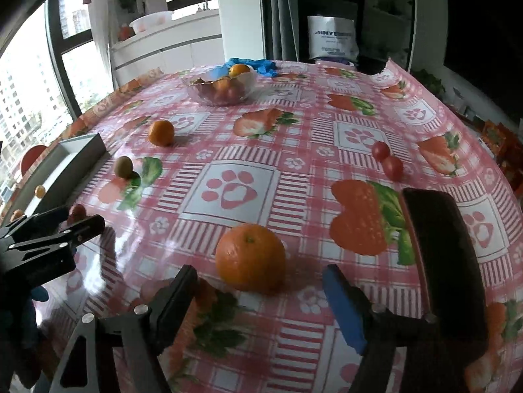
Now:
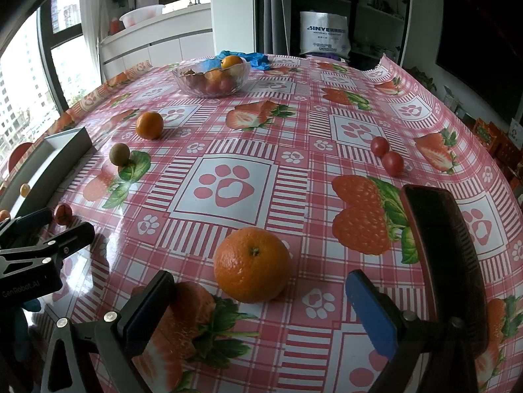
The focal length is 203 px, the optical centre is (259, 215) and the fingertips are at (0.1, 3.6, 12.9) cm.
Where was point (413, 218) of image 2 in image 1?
[411, 221]
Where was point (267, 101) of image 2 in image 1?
[273, 108]
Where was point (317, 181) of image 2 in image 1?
[317, 186]
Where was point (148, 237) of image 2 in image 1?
[158, 236]
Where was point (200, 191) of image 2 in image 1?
[207, 195]
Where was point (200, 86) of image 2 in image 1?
[209, 94]
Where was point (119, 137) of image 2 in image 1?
[131, 143]
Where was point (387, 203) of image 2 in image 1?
[385, 206]
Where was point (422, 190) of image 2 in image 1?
[421, 194]
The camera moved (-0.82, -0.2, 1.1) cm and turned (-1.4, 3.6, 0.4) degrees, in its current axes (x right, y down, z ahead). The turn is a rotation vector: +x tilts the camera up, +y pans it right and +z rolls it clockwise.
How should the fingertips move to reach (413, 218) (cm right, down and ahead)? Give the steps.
In image 1: (411, 221)
Lens distortion: too large to triangulate
Depth by eye ~ 12.5 cm
Right of the camera ~ 12.1 cm
Down from the camera ~ 0.3 cm
From the fingertips = (right, down, depth) - fingertips = (12.1, 0.3, 12.5) - (0.1, 3.6, 12.9) = (12.0, -3.3, -0.4) cm
Would closing now pinch that exact spot? no
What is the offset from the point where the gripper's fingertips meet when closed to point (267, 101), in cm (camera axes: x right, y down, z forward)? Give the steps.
In image 1: (273, 108)
Lens distortion: too large to triangulate
Depth by eye ~ 24.7 cm
Right of the camera ~ 1.2 cm
Down from the camera ~ -15.6 cm
From the fingertips = (right, down, depth) - fingertips = (1.2, -15.6, 24.7) - (0.1, 3.6, 12.9) = (1.1, -19.2, 11.8) cm
Would closing now pinch that exact spot? no
